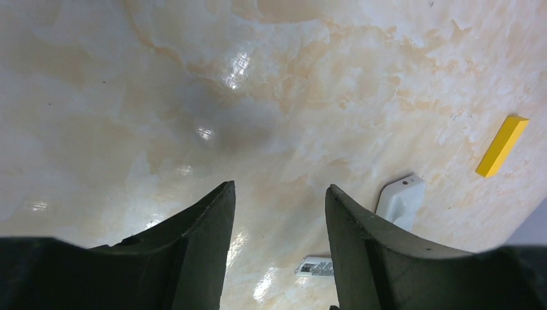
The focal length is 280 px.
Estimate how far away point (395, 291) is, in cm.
5.9
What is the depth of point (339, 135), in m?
0.196
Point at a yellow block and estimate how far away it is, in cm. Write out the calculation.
Position in the image: (515, 123)
Edges: (484, 176), (519, 116)
Span in pixels = sqrt((519 - 484)**2 + (176 - 116)**2) = 69 px
Actual span ~ 7.7 cm
Distance = focal length * actual span / span in pixels = 280 * 7.7 / 69 = 31.2 cm
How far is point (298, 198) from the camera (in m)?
0.209
